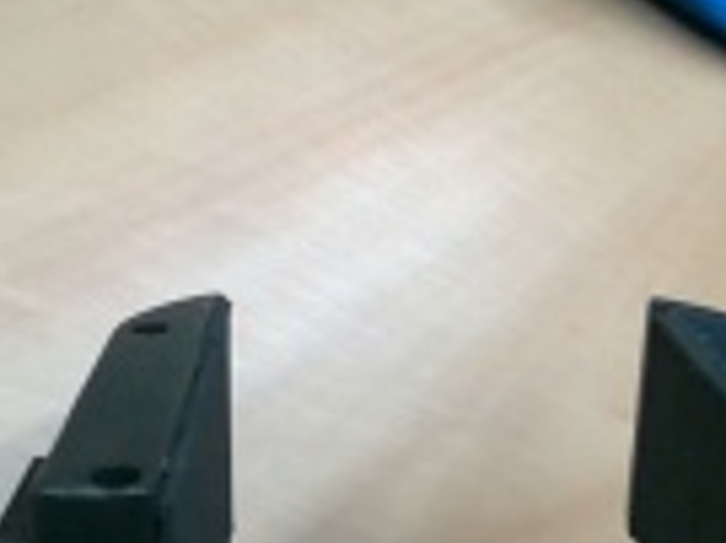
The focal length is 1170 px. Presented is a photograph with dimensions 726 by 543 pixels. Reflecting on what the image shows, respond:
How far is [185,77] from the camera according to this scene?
0.168 m

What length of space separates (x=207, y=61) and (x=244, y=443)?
0.060 m

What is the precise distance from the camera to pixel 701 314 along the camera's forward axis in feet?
0.313

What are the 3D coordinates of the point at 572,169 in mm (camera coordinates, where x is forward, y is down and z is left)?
(179, -15, -32)

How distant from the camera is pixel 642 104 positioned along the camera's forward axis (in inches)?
7.52

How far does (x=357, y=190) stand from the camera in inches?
6.54

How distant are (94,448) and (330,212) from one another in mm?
91

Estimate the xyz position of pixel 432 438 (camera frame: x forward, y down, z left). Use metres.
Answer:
(0.148, 0.021, -0.009)

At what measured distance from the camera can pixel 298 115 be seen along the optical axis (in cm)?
17.0

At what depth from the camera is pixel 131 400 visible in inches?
3.20

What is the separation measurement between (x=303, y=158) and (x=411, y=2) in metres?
0.038

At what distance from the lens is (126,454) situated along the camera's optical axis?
7.5cm

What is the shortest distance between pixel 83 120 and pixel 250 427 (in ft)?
0.163

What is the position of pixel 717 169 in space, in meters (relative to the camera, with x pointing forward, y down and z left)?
(0.188, -0.016, -0.056)

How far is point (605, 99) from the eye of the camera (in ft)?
0.622

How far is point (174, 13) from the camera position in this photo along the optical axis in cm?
17.4
